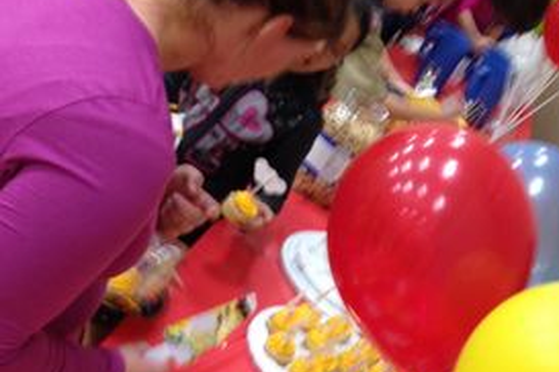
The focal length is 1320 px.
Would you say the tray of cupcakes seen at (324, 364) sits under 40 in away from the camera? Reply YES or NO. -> NO
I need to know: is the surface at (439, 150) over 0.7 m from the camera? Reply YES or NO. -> YES
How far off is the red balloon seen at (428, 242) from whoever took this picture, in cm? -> 149.1 cm
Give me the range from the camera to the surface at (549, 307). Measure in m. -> 1.326 m
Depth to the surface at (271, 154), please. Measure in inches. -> 96.4 in
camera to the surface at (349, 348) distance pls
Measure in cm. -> 214.5 cm
